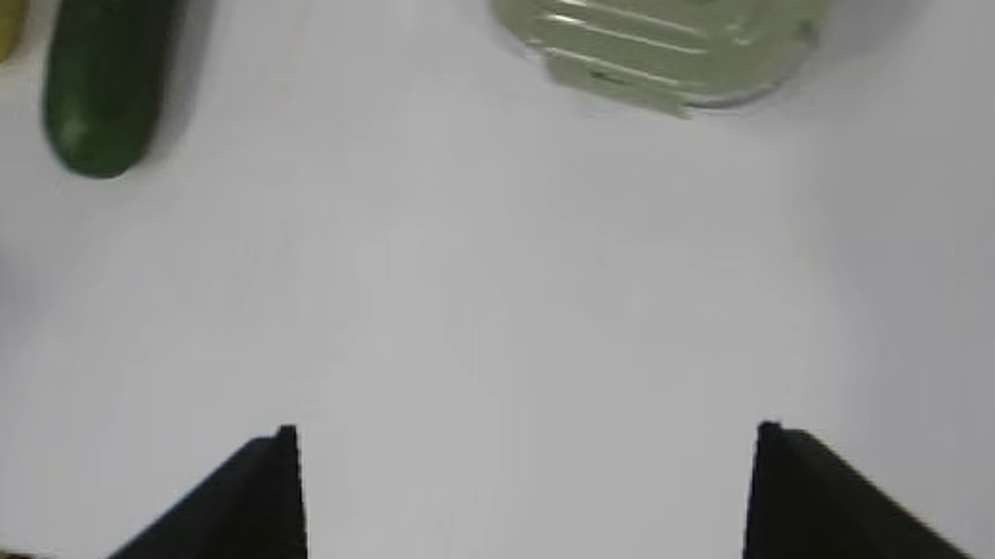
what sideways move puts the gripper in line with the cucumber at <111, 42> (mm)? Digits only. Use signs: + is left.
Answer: +156
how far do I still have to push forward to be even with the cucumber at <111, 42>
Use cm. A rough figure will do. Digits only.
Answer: 29
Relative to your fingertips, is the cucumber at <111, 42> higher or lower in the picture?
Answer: higher
